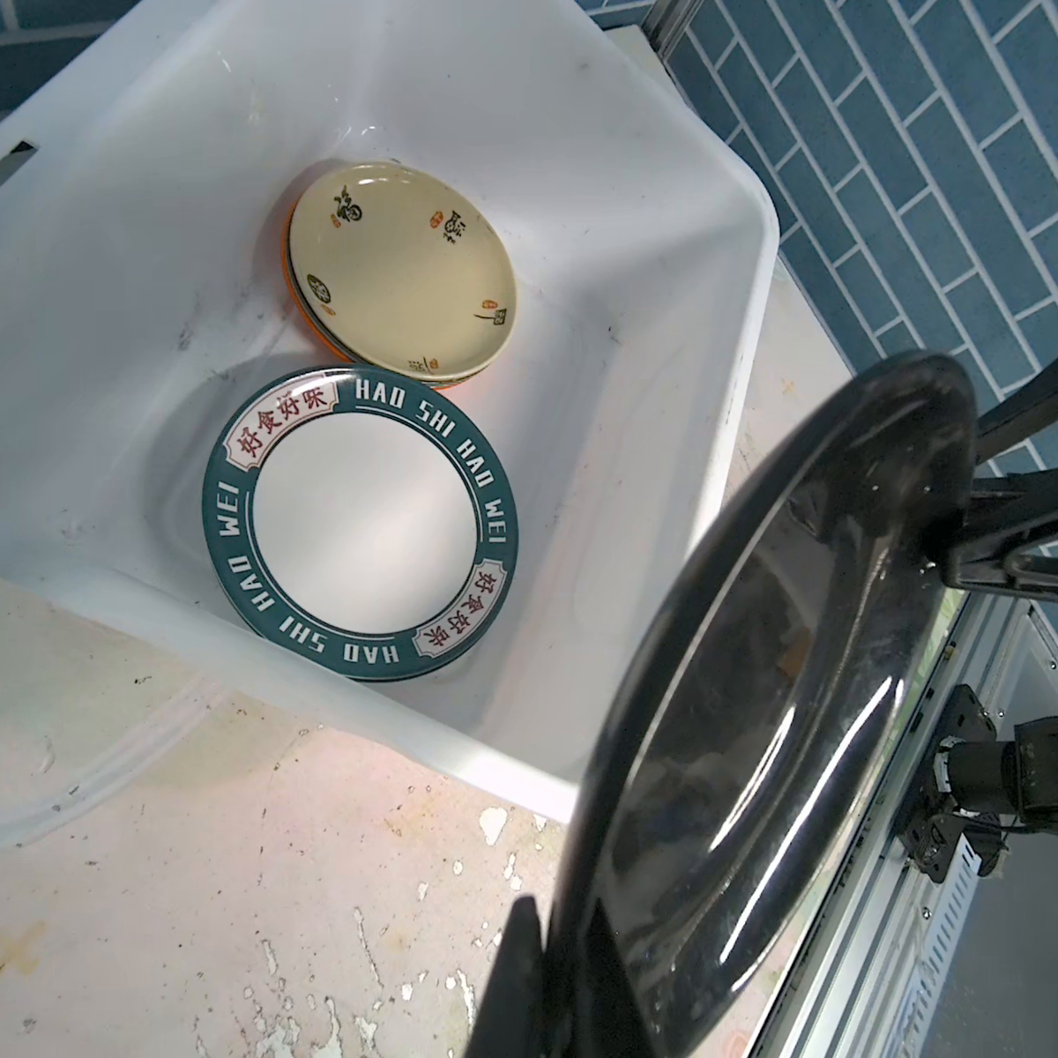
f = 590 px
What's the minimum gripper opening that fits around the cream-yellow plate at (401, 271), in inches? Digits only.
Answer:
5.9
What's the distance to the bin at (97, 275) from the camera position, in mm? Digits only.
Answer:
240
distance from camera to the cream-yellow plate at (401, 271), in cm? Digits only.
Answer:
40.2
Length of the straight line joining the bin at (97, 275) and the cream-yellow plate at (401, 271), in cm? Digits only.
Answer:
19.7
